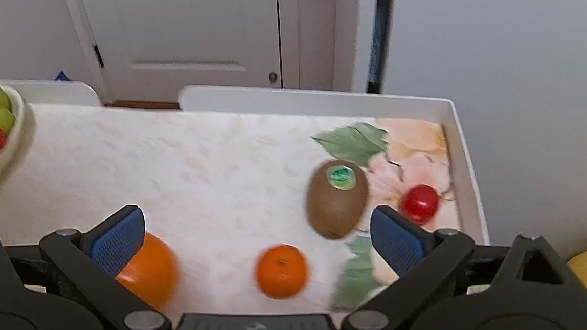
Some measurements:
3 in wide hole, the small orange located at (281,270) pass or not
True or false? true
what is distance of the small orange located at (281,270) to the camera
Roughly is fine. I'd estimate 24 cm.
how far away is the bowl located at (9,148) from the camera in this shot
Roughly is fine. Looks like 35 cm.
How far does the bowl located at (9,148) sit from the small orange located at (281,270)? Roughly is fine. That's roughly 31 cm.
